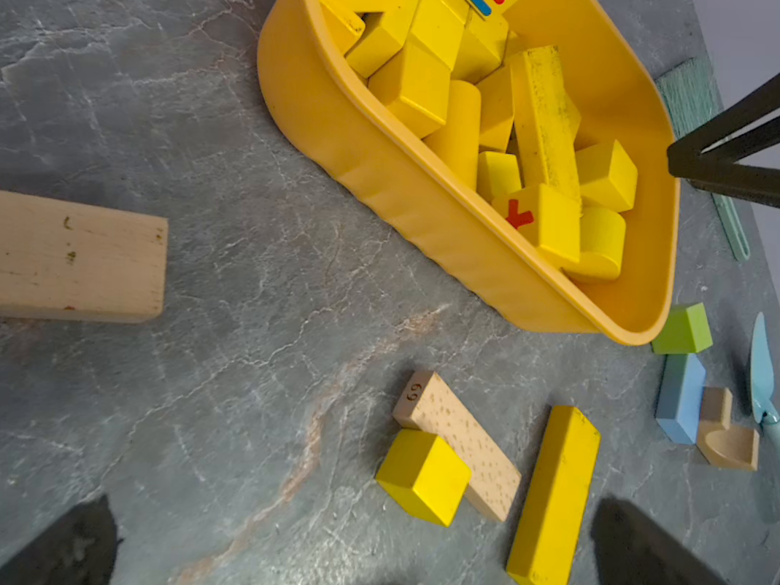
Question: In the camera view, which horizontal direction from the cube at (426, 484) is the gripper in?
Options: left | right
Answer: left

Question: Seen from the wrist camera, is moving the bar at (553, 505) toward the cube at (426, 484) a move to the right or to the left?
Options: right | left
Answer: left

